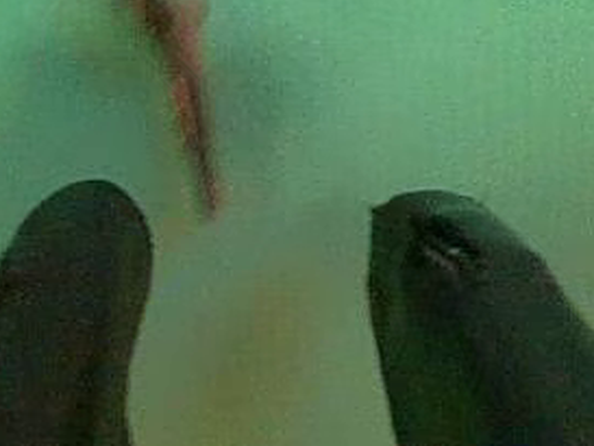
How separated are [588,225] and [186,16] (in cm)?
7.7

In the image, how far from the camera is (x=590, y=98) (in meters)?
0.140

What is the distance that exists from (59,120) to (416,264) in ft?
0.201

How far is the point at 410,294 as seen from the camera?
89mm

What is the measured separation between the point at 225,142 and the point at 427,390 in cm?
5.7

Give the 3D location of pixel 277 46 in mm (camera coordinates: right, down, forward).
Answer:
(-3, -25, 125)

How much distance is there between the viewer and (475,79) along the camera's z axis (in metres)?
0.135

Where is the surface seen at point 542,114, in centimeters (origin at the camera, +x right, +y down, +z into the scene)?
(3.7, -1.7, 14.0)

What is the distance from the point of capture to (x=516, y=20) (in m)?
0.132

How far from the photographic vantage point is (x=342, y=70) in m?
0.129

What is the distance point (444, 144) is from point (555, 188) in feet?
0.069

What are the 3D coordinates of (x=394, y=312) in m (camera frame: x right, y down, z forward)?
(0.010, 0.009, 0.094)

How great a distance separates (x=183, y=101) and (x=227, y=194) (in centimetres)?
1.8

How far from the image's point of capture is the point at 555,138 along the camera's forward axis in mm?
142

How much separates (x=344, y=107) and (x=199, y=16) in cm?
2.6

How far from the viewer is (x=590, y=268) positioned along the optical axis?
156 mm

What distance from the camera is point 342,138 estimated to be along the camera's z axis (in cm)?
13.4

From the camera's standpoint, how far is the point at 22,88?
0.121 meters
